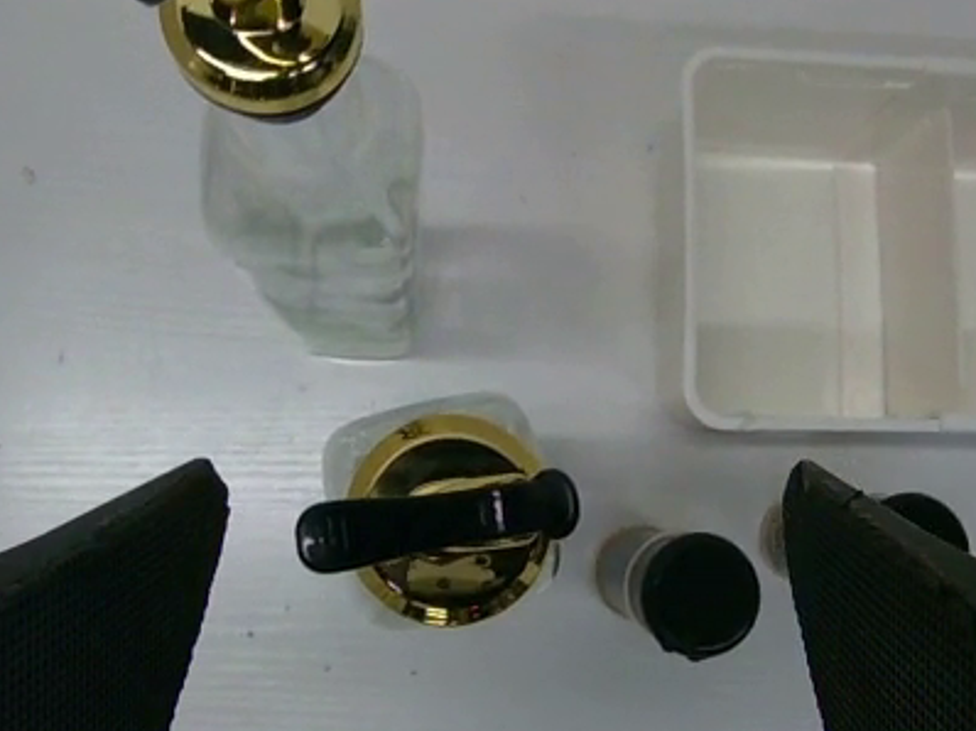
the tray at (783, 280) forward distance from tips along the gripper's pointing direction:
231 mm
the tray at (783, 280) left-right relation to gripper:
Right
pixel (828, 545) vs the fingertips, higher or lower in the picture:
Lower
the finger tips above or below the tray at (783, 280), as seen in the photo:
Below
